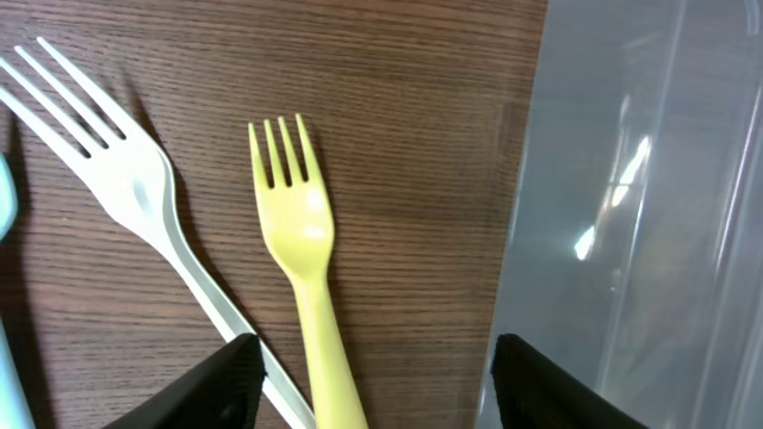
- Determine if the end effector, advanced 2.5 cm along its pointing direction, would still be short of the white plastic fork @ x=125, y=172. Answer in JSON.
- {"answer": true}
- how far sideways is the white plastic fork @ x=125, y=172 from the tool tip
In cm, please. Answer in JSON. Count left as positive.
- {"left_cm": 8.6}
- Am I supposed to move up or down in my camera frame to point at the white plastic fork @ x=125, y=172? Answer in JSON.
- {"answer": "up"}
